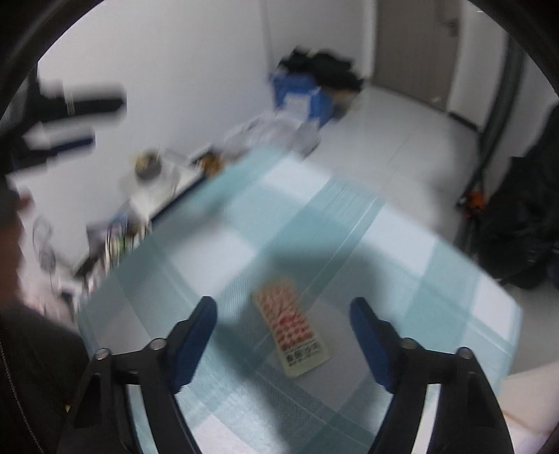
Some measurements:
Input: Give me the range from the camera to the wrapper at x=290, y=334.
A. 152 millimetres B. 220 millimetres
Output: A.
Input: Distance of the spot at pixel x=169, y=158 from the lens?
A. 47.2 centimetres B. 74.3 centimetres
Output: B.
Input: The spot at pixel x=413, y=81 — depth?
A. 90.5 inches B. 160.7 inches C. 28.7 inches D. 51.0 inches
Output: D.
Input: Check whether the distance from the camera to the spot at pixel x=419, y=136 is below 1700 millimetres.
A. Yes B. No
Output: A.
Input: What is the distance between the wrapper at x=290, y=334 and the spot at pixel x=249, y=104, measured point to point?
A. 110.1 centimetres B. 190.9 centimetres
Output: A.
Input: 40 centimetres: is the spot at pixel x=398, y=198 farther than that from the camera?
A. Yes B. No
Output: A.
